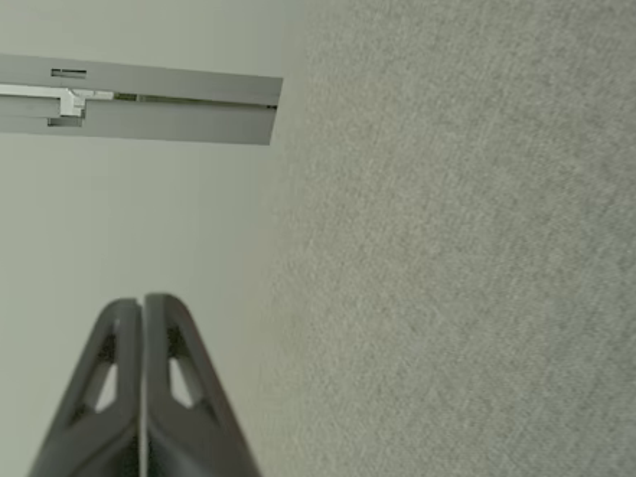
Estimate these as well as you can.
- Calculate the distance from the spot at pixel column 473, row 404 to the spot at pixel column 227, row 101.
A: 1725 mm B: 577 mm C: 334 mm D: 998 mm
- B
- Roughly how far is the spot at pixel column 90, row 111 from the spot at pixel column 103, row 88 in the actual scene?
A: 28 mm B: 18 mm C: 11 mm
- A
- Which is farther out, the spot at pixel column 630, row 226 or the spot at pixel column 91, row 0?
A: the spot at pixel column 91, row 0 B: the spot at pixel column 630, row 226
- A
- How far apart, point to point, are the spot at pixel column 449, row 294 and the spot at pixel column 630, row 226?
A: 69 mm B: 31 mm C: 46 mm
- A
- From this vantage point, how far off is the spot at pixel column 449, row 294?
A: 243 mm B: 481 mm C: 949 mm
- A
